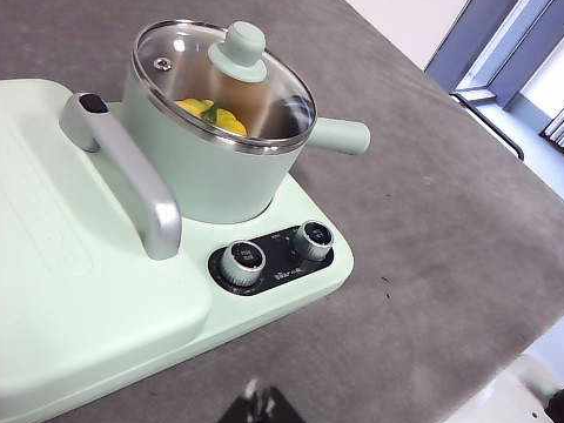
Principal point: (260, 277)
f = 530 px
Q: Please state where the knob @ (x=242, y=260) is relative to the camera as three numbers (x, y, z) in centimetres, using axes x right, y down, z forward.
A: -1.4, -1.4, 42.1
Q: Where would the lid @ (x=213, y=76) be in the camera's coordinate system (x right, y down, z forward)? Give x, y, z in centimetres.
A: -3.7, -15.9, 42.3
